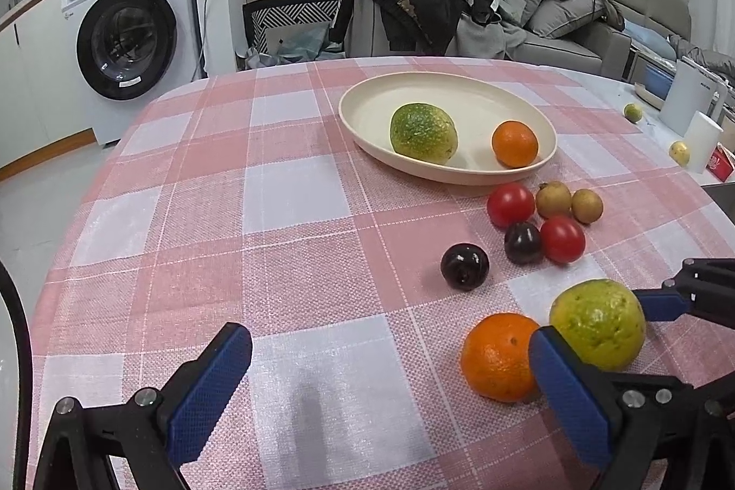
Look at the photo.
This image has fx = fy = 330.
Would a stick that only spans the distance from the camera to the green fruit at pixel (421, 130) be long enough to touch the orange at pixel (493, 360) from the camera?
yes
A robot must accept the correct claim about distance to the camera. Which does it accept: the orange at pixel (493, 360) is nearer or the green fruit at pixel (421, 130) is nearer?
the orange is nearer
Scrolling through this picture from its upper end, which of the green fruit at pixel (421, 130) or the green-yellow fruit at pixel (599, 316) do you come across first?
the green fruit
If a banner gradually covered the image from the bottom up, which of the orange at pixel (493, 360) or the green fruit at pixel (421, 130) would be hidden first?
the orange
If a pan meant to centre the orange at pixel (493, 360) went the right way but far too far, which edge of the view would the orange at pixel (493, 360) drift toward, left or right?
left
If the photo were rotated 90 degrees clockwise, would the green-yellow fruit at pixel (599, 316) appear above or below the green fruit at pixel (421, 130)?
below
